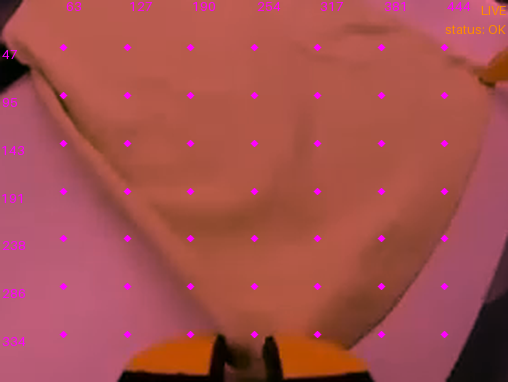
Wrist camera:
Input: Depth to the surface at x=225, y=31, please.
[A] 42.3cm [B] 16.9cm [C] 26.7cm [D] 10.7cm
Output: C
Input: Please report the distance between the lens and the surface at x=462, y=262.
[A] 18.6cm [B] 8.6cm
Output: A
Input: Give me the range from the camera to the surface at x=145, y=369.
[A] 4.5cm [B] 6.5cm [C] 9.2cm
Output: C
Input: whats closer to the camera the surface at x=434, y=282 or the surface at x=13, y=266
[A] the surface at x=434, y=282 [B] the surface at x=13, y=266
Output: B
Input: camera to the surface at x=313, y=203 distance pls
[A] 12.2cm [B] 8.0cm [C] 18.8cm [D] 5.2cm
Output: C
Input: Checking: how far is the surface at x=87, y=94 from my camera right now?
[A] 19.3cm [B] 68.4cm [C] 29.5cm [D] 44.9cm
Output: A
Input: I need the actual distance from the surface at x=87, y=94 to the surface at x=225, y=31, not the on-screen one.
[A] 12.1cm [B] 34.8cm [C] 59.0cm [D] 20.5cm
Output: A
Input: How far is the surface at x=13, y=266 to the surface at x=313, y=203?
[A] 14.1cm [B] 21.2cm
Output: A
